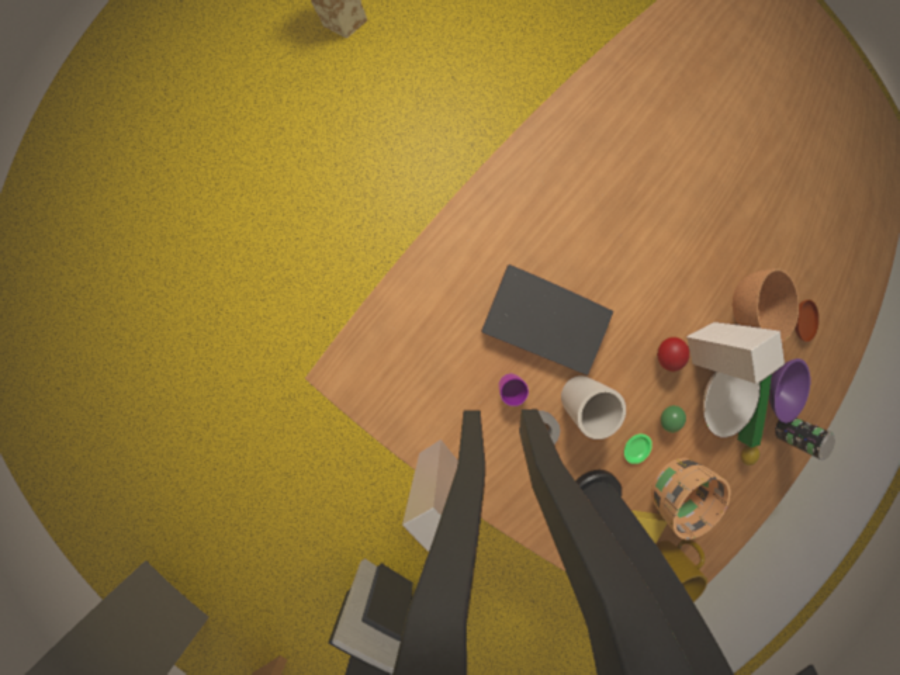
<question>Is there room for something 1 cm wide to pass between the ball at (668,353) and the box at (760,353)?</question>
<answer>yes</answer>
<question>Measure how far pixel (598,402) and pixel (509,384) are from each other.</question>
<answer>about 13 cm</answer>
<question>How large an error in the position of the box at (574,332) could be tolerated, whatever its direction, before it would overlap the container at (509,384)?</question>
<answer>about 4 cm</answer>
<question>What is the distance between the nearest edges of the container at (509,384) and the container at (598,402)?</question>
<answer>about 5 cm</answer>
